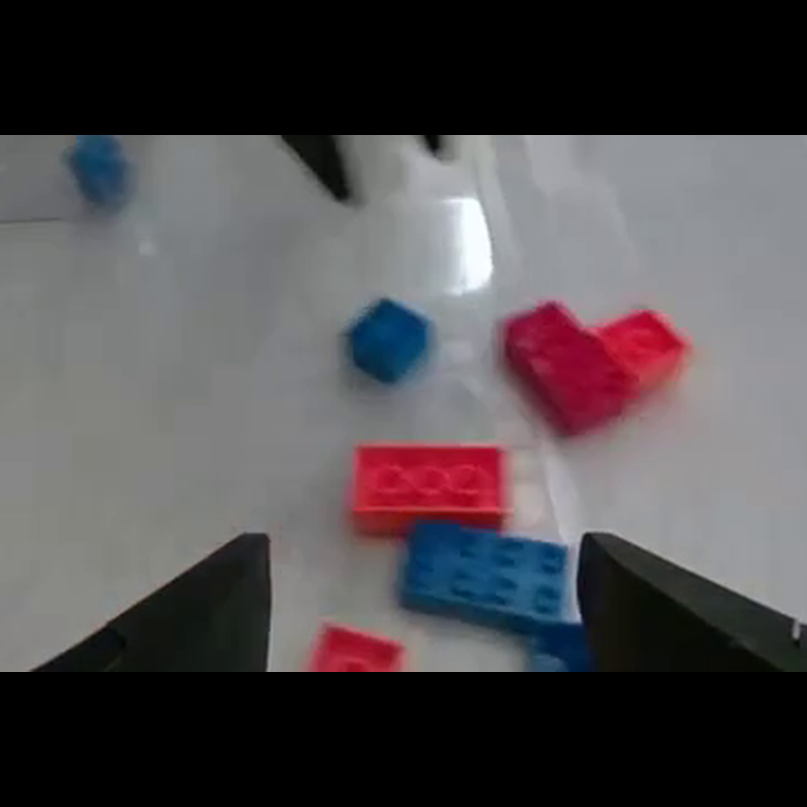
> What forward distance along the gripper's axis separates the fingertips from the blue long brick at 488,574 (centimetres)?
14.8
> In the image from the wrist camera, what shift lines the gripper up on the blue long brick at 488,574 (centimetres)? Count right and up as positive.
4.1, -8.7
